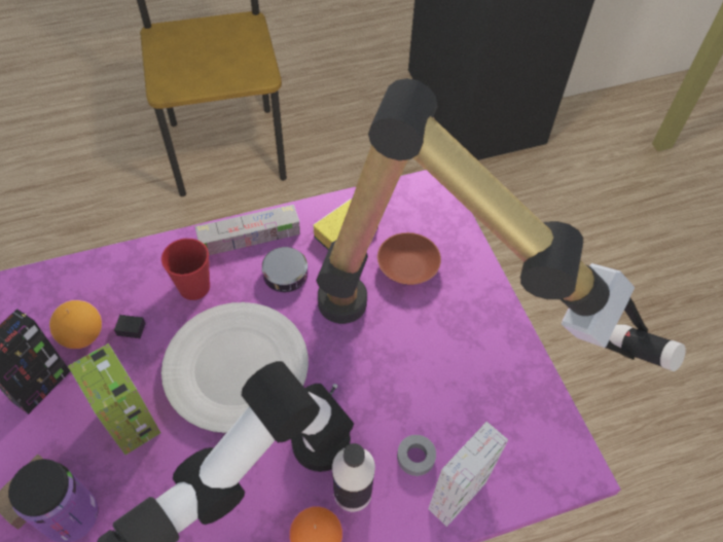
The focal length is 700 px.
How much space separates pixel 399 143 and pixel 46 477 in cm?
64.9

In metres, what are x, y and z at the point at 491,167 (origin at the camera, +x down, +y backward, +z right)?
(-0.405, -2.755, 0.506)

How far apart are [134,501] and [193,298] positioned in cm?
36.9

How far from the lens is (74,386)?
3.888 ft

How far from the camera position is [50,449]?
1121 millimetres

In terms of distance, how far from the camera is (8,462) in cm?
110.8

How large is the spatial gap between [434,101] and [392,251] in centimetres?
49.3

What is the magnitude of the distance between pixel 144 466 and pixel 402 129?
2.204 feet

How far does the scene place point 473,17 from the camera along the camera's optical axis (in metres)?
2.319

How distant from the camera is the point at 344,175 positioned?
271.4 centimetres

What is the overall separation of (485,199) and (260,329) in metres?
0.536

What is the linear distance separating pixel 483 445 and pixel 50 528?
1.994ft

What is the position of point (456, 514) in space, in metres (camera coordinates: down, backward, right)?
(0.368, -1.058, 0.143)

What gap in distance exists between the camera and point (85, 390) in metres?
1.002

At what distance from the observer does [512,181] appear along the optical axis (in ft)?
8.904

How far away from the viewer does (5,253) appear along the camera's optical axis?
2470 mm

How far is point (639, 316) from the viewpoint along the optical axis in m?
1.072

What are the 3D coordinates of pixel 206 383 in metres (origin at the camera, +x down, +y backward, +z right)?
(0.190, -1.189, -0.263)
